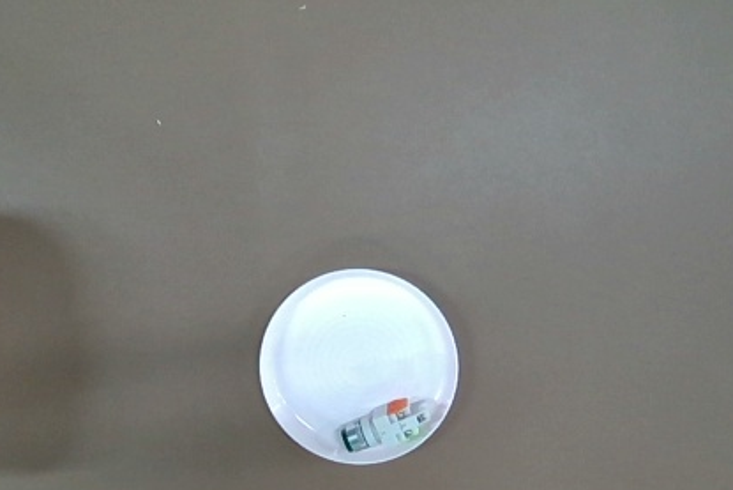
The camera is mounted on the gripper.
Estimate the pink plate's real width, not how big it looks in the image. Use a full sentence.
The physical width of the pink plate comes out to 18.4 cm.
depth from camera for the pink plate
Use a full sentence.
The pink plate has a depth from the camera of 64.3 cm.
